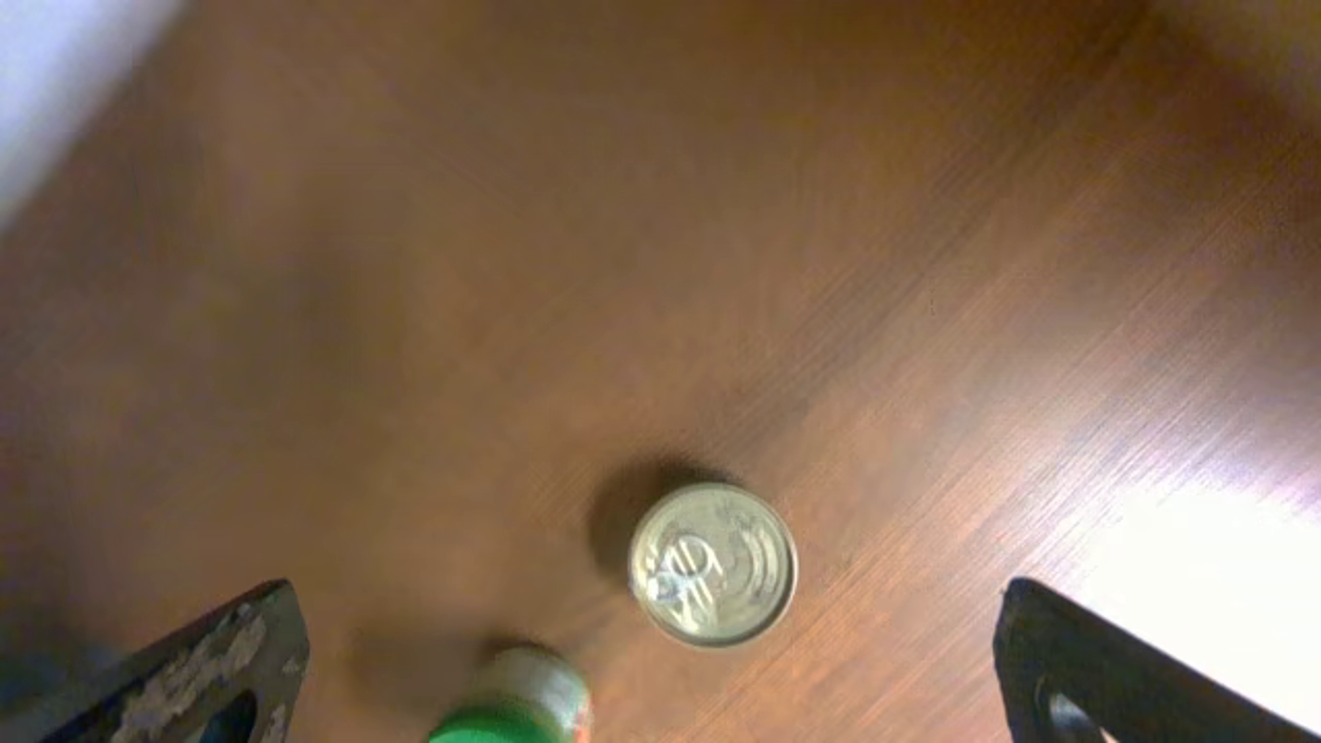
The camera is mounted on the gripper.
The depth at the can at <713, 554> is 311 millimeters.
The breadth of the can at <713, 554> is about 75 millimeters.
